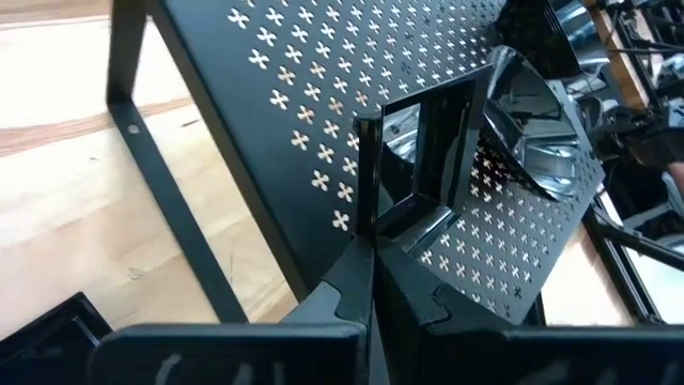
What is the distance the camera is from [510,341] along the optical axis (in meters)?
0.035

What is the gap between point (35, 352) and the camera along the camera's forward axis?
0.162 m

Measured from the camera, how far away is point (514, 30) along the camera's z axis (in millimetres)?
262

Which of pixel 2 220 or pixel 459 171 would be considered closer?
pixel 459 171

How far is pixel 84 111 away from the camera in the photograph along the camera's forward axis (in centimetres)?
20.8

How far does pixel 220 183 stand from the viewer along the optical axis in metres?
0.247

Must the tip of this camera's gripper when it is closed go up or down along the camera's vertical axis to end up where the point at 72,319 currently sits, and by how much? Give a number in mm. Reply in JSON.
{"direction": "down", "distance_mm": 44}

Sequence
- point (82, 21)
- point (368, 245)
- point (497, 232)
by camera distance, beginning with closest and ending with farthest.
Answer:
point (368, 245)
point (497, 232)
point (82, 21)

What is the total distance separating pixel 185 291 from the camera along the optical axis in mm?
215

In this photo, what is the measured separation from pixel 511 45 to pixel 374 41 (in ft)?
0.499

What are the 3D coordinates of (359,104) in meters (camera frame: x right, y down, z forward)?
(0.007, -0.041, 0.155)

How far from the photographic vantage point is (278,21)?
0.457ft

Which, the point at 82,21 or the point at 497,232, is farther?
the point at 82,21

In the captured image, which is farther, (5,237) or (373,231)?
(5,237)

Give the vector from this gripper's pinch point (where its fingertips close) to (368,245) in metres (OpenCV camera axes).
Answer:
(-0.003, -0.005, -0.011)

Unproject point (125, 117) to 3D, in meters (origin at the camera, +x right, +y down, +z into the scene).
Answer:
(-0.141, -0.051, 0.221)

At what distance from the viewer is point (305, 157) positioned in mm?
130

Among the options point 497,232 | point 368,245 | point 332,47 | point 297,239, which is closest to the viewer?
point 368,245

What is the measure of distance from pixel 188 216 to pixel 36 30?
0.460ft

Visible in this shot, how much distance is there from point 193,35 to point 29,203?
146 mm

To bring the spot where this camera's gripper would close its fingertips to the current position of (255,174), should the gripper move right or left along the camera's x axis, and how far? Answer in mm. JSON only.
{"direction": "left", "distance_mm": 40}

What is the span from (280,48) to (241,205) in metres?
0.142

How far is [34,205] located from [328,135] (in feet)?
0.549

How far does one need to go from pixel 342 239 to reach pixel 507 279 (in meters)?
0.106

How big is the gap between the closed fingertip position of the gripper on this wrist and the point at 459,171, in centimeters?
4.8

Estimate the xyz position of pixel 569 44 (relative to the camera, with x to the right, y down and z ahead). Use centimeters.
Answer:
(15.8, -10.7, 24.1)

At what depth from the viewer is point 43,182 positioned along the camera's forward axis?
188 mm
